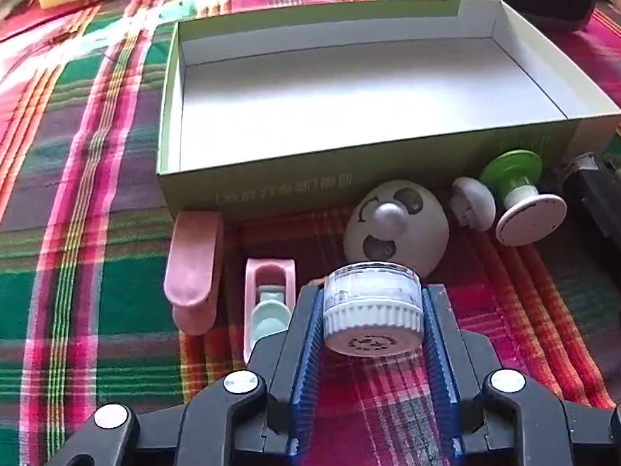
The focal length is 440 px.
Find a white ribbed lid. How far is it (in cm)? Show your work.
Position in the image: (371, 308)
Endpoints: (322, 311), (423, 308)
Size in the image = √((423 - 322)² + (311 - 308)²) = 101 px
True size ≈ 2.6 cm
Depth = focal length × true size / size in the image = 440 × 2.6 / 101 = 11.3 cm
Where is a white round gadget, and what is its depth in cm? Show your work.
Position in the image: (396, 230)
Endpoints: (351, 215), (448, 235)
Size in the image = √((448 - 351)² + (235 - 215)²) = 99 px
True size ≈ 4.1 cm
Depth = focal length × true size / size in the image = 440 × 4.1 / 99 = 18.2 cm
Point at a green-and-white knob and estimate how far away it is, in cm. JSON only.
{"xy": [520, 191], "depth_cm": 18.3}
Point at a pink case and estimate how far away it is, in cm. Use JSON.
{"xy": [192, 269], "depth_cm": 14.5}
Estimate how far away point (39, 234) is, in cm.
17.1
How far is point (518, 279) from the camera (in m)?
0.18
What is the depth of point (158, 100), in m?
0.24
